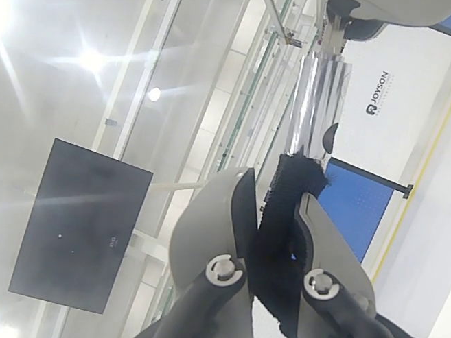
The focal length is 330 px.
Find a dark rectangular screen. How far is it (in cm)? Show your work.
Position in the image: (79, 226)
Edges: (51, 302), (104, 155)
Apparent size = sqrt((104 - 51)^2 + (302 - 155)^2) = 156 px
Real size: about 148.7 cm
Depth = focal length * real size / apparent size = 330 * 148.7 / 156 = 314.6 cm
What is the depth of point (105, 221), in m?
3.173
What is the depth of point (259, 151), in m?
5.571
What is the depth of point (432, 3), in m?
0.090
